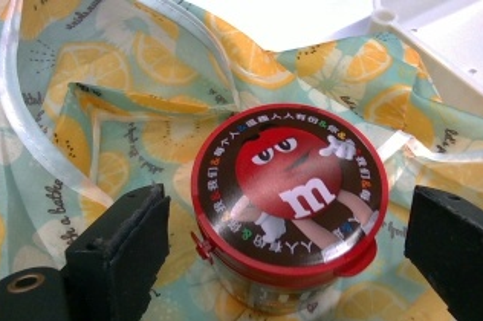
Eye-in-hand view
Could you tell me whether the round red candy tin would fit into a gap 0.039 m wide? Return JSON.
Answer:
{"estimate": false}
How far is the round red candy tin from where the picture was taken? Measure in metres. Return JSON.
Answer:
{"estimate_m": 0.104}
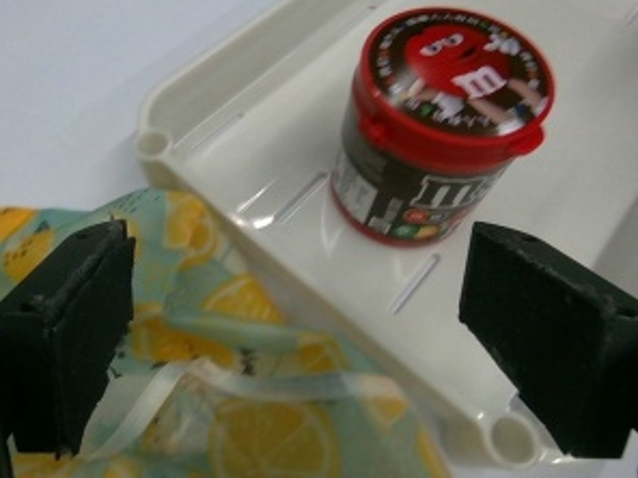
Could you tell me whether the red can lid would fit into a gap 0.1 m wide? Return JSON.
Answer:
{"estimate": true}
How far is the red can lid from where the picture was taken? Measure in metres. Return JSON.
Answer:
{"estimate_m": 0.149}
